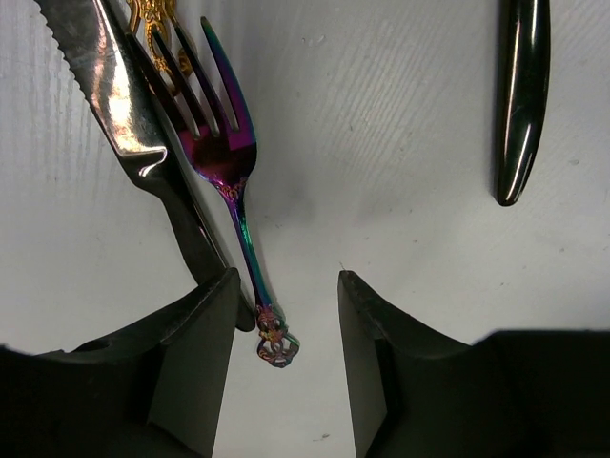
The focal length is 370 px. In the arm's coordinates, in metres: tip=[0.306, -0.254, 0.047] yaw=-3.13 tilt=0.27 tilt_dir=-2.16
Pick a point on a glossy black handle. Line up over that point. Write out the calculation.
Glossy black handle: pixel (524, 67)
Going straight down, the gripper lands at: (280, 237)
Offset right in the image ≈ 0.087 m
Offset up in the image ≈ 0.073 m
Image right, in the arm's axes = (cos(yaw), sin(yaw)) = (cos(-3.13), sin(-3.13)) = (-1.000, -0.012)
Image up, in the arm's axes = (-sin(yaw), cos(yaw)) = (0.012, -1.000)
Move = offset right × image right + offset up × image up = 0.087 × (-1.000, -0.012) + 0.073 × (0.012, -1.000) = (-0.086, -0.074) m
New position = tip + move = (0.306, -0.254) + (-0.086, -0.074) = (0.220, -0.328) m
Length of the move = √((-0.086)² + (-0.074)²) = 0.113 m
Lined up already (within 0.02 m)? 0.113 ≥ 0.02, so no
